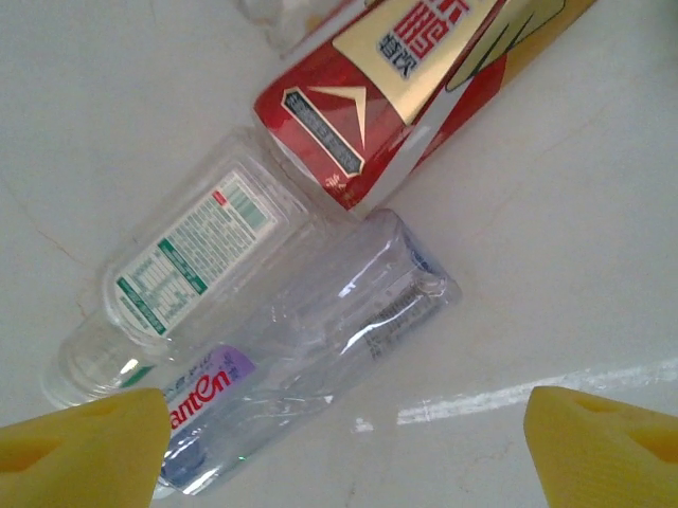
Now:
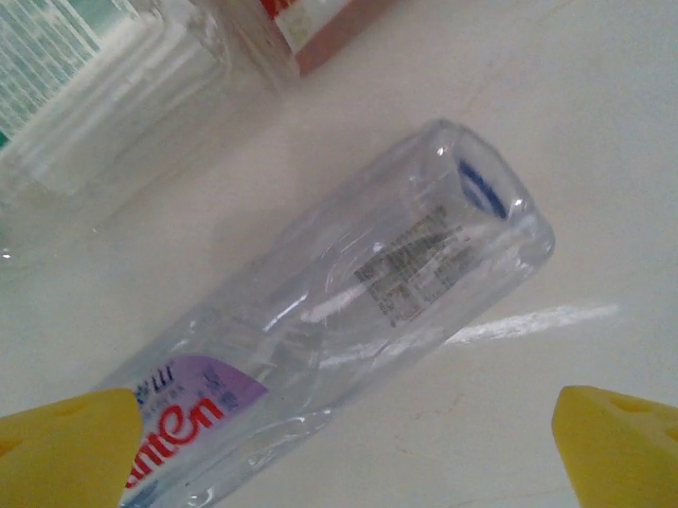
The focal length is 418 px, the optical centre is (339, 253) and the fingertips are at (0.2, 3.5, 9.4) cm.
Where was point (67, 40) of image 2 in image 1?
[240, 235]
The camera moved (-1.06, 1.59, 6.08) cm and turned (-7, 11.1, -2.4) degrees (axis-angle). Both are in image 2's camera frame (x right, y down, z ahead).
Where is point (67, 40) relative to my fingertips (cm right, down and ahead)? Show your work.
Same point in image 1: (240, 235)
Lens distortion: small
With the camera's turn undone = (240, 235) rotated by (7, -11.1, 2.4) degrees = (149, 174)
Disparity in y = 174 − 40 = 134 px
Pixels from centre = 174 − 253 = -79 px
Depth = (focal length × move down − pixels from centre × move ahead) ÷ disparity = (418 × 1.59 − (-79) × 6.08) ÷ 134 = (664.62 − (-480.32)) ÷ 134 = 1144.94 ÷ 134 = 8.5 cm
Right of the camera = (x − centre x) × depth ÷ focal length = (67 − 339) × 8.5 ÷ 418 = -5.5 cm
Down from the camera = (y − centre y) × depth ÷ focal length = (40 − 253) × 8.5 ÷ 418 = -4.3 cm
Offset = (right, down, depth) − fingertips = (-5.5, -4.3, 8.5) − (0.2, 3.5, 9.4) = (-5.7, -7.8, -0.9) cm
Between the fingers? no
